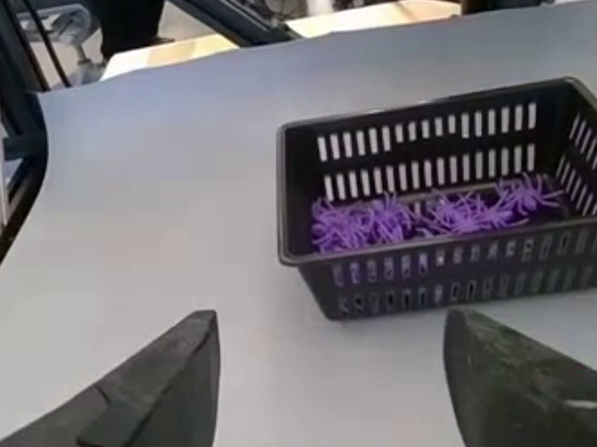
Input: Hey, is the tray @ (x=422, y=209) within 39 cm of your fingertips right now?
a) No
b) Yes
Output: b
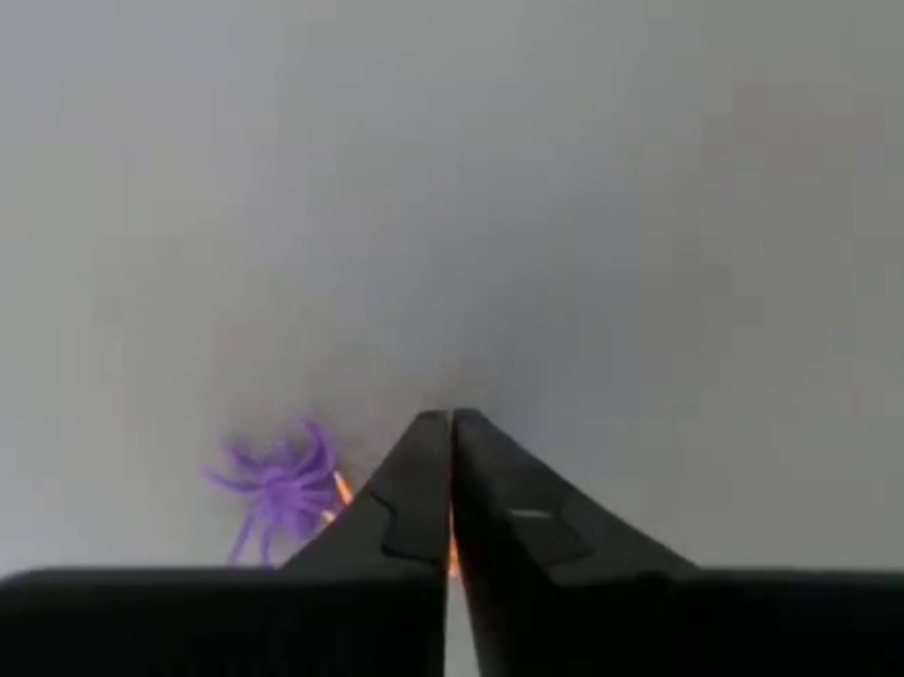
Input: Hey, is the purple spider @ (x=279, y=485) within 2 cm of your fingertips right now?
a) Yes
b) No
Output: b
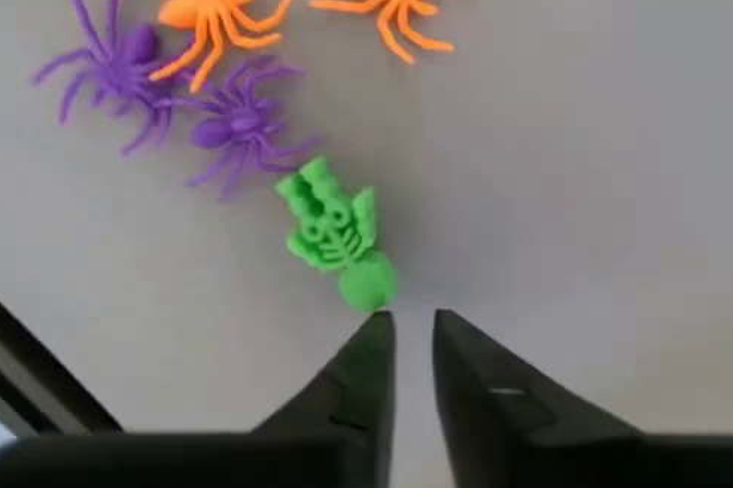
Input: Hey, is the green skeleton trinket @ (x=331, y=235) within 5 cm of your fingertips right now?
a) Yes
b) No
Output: a
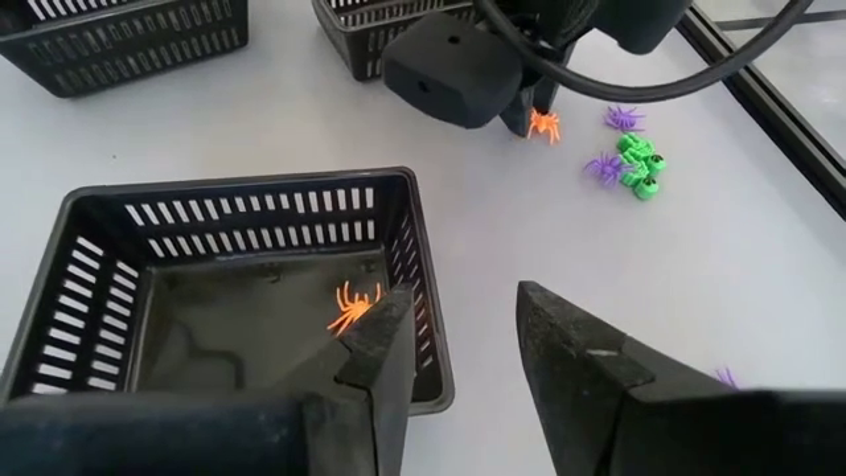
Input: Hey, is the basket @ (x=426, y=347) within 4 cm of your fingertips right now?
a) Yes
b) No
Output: b
